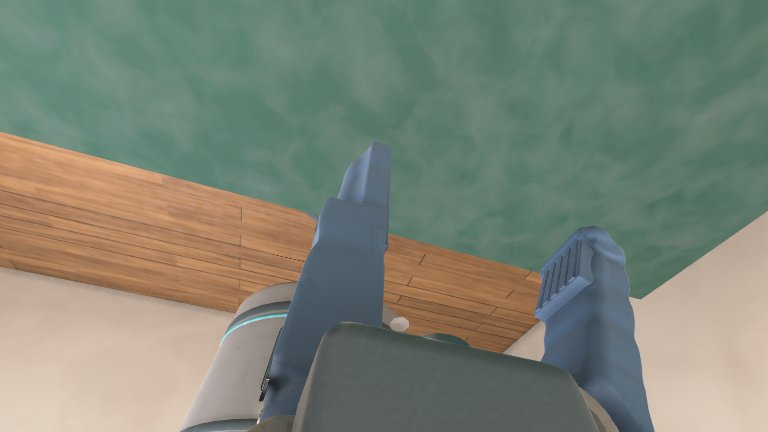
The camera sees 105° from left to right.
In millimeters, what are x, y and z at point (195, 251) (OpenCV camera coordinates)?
(-982, 185, 1555)

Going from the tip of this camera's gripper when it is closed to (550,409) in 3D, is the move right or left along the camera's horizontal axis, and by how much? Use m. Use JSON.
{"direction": "right", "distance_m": 0.018}

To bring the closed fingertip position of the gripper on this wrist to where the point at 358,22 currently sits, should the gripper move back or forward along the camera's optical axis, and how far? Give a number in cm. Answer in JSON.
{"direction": "forward", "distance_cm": 12.8}

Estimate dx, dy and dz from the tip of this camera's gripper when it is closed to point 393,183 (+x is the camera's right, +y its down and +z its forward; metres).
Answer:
(0.012, -0.021, 0.236)

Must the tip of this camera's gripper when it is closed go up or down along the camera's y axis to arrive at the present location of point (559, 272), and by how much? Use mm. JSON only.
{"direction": "down", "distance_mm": 45}

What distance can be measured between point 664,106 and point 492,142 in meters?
0.175

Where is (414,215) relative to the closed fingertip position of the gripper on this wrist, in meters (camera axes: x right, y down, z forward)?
(0.043, 0.020, 0.267)

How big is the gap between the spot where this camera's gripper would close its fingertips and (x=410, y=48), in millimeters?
201

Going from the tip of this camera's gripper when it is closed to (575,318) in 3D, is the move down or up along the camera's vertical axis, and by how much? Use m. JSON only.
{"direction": "down", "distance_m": 0.056}

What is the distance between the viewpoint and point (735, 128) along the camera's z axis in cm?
32.6

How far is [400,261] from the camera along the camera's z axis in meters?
1.547

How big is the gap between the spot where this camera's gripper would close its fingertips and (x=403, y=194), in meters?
0.248

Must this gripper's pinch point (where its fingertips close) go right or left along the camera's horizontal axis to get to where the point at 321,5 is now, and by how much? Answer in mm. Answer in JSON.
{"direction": "left", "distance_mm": 56}

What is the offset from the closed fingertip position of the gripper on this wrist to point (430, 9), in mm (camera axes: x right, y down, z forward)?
(42, -166, 120)

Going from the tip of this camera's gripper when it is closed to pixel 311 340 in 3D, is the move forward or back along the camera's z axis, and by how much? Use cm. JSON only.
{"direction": "back", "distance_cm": 9.2}

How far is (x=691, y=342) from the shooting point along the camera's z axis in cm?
109.6

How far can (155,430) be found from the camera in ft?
4.528

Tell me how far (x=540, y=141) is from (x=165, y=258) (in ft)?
6.129

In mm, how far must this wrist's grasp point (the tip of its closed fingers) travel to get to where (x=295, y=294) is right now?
95

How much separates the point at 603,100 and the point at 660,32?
0.216ft
